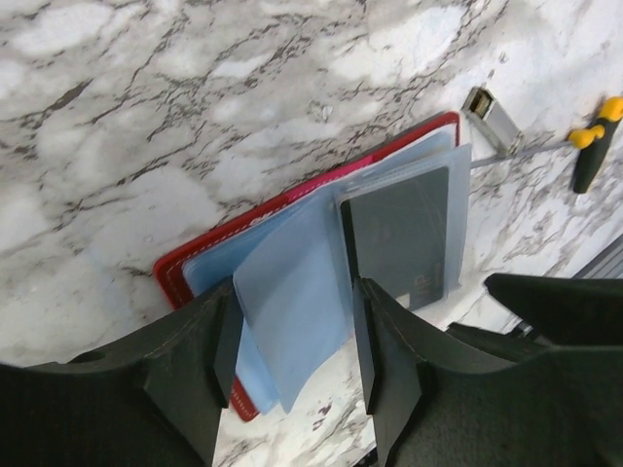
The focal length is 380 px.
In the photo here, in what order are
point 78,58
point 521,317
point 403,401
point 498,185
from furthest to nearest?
1. point 498,185
2. point 521,317
3. point 78,58
4. point 403,401

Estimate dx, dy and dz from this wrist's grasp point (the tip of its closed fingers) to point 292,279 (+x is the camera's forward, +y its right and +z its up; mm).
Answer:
(17, -3, 1)

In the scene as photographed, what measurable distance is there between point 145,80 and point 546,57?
23.0 centimetres

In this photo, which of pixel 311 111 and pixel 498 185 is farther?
pixel 498 185

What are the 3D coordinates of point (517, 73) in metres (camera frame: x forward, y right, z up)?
(0.216, 0.116, 0.094)

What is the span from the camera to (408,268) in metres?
0.196

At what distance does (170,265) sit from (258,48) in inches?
3.17

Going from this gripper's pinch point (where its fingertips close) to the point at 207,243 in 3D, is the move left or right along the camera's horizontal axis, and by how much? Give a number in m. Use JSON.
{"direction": "left", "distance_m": 0.033}

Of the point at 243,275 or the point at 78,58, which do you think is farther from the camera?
the point at 243,275

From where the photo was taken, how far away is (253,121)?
0.443 feet

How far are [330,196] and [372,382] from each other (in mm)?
83

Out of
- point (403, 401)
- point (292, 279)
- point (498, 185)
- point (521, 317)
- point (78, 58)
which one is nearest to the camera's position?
point (403, 401)

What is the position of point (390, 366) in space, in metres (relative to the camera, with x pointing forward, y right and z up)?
(0.080, 0.016, -0.027)

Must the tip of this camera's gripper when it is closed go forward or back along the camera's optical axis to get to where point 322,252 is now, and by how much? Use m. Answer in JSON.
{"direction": "forward", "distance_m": 0.023}

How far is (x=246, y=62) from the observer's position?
125 mm

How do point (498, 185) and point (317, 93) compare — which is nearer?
point (317, 93)

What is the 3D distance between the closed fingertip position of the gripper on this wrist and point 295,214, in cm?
2.9

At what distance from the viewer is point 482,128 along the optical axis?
211mm

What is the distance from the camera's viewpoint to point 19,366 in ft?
0.401

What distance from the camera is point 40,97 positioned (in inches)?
3.87

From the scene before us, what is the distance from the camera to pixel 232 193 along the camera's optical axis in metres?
0.142

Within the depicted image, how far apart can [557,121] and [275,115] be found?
0.227 m

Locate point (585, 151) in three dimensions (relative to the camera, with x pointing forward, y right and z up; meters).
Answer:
(0.302, 0.217, 0.070)

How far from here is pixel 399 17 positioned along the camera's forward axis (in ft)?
0.504

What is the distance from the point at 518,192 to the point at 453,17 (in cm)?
15.0

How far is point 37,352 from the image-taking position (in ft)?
0.405

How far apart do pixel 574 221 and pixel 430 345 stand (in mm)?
369
